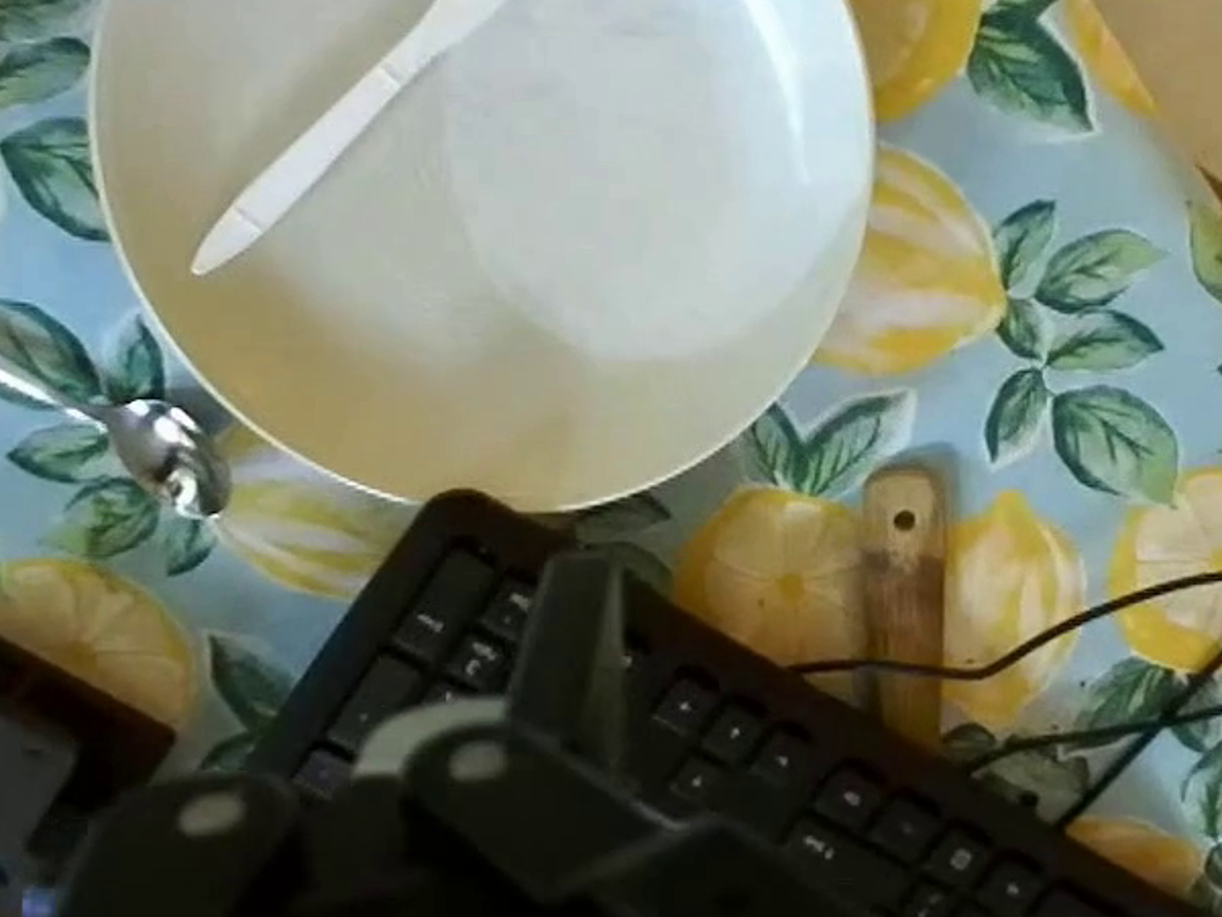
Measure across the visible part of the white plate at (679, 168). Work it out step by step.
Actual span ~ 21.5 cm
Edges: (90, 95), (875, 143)
Span in the image = sqrt((875 - 90)**2 + (143 - 95)**2) = 786 px
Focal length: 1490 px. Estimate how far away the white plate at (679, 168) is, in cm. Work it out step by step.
Distance = focal length * actual span / span in the image = 1490 * 21.5 / 786 = 40.8 cm
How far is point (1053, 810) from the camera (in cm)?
53.2
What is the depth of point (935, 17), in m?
0.440
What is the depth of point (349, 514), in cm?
48.3
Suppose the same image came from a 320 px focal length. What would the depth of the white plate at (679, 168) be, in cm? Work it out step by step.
Distance = focal length * actual span / span in the image = 320 * 21.5 / 786 = 8.8 cm
